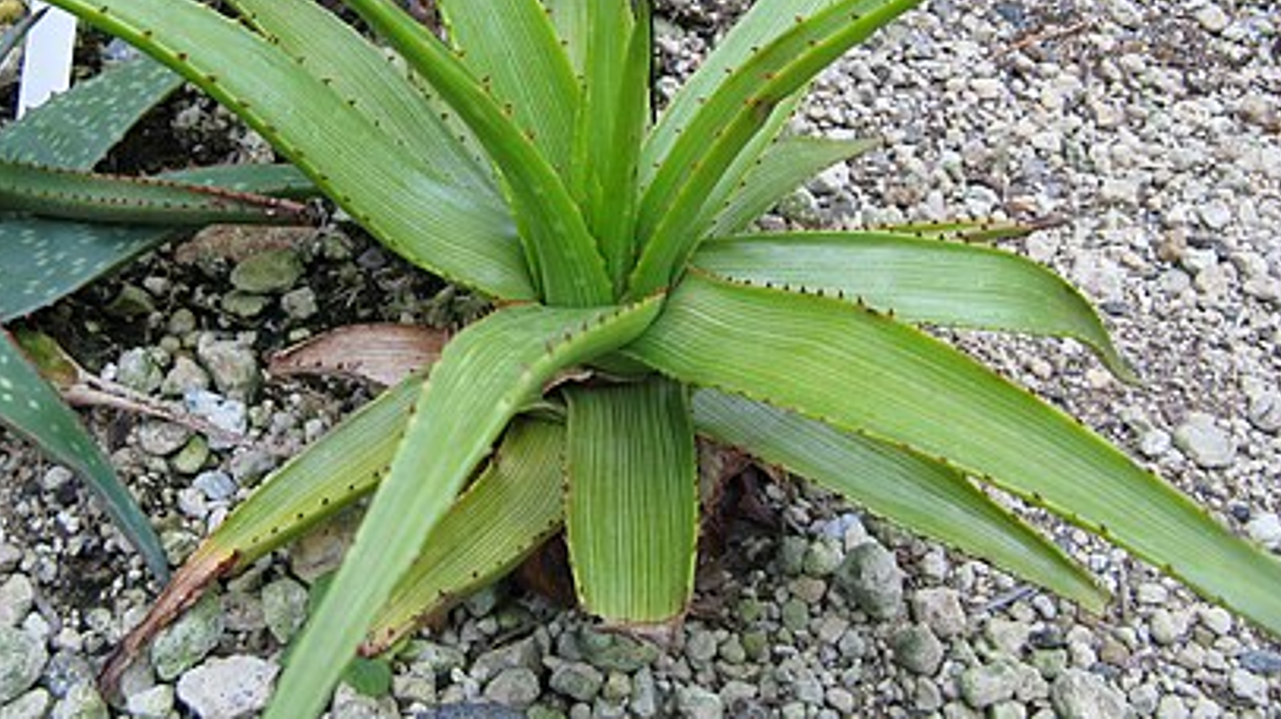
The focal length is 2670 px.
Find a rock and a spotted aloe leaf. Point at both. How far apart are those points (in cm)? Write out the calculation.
Rock: at (228, 689), depth: about 116.9 cm
Spotted aloe leaf: at (102, 197), depth: about 128.9 cm
Gap in the image plane: about 22.9 cm
Depth gap = 128.9 - 116.9 = 12.0 cm
Distance = sqrt(gap in the image plane^2 + depth gap^2) = sqrt(22.9^2 + 12.0^2) = 25.9 cm
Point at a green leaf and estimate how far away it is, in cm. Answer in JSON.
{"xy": [815, 58], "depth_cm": 105.7}
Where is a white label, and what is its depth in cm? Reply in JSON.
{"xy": [55, 20], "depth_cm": 146.3}
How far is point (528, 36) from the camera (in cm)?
120.0
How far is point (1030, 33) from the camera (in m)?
1.597
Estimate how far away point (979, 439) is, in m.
1.049
